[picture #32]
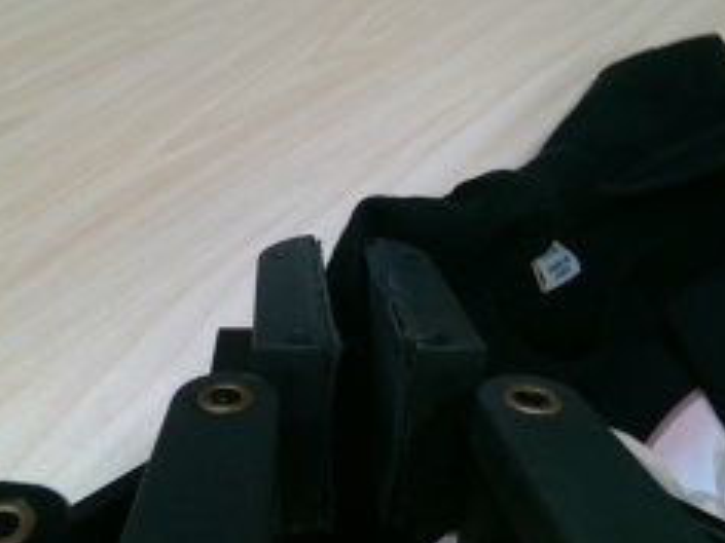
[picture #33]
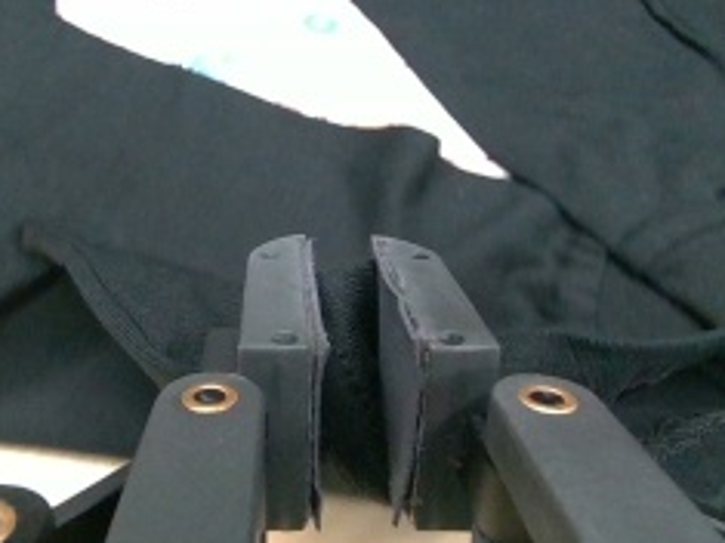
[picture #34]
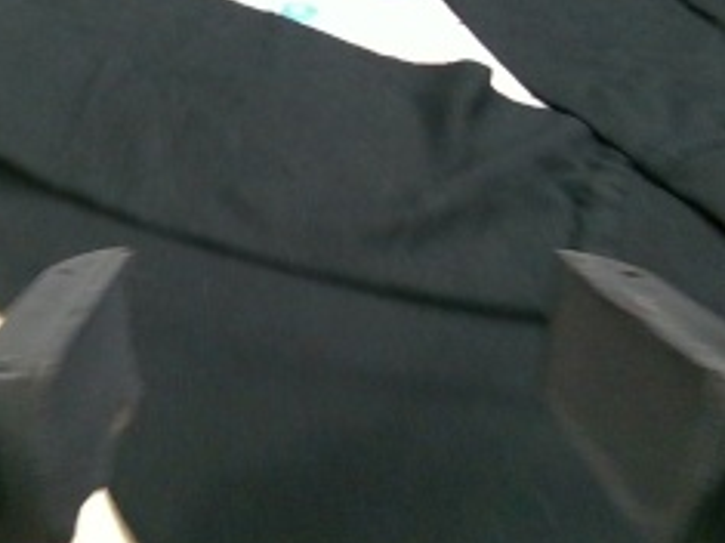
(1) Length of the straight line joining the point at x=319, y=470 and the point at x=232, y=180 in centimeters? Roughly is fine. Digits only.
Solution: 10
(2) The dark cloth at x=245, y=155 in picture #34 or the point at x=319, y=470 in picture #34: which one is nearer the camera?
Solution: point at x=319, y=470 in picture #34
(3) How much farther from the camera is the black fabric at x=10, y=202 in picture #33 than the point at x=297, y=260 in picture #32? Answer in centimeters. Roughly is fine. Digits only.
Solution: 7
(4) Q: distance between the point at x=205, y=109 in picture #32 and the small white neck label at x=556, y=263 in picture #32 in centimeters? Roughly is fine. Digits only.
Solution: 15
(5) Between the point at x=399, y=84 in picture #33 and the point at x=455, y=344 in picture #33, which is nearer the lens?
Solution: point at x=455, y=344 in picture #33
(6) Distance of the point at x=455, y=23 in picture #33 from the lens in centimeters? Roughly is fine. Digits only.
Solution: 26
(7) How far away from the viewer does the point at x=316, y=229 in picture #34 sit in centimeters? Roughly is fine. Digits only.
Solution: 21
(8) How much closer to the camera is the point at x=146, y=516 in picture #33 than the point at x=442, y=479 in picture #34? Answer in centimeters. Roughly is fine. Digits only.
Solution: 11
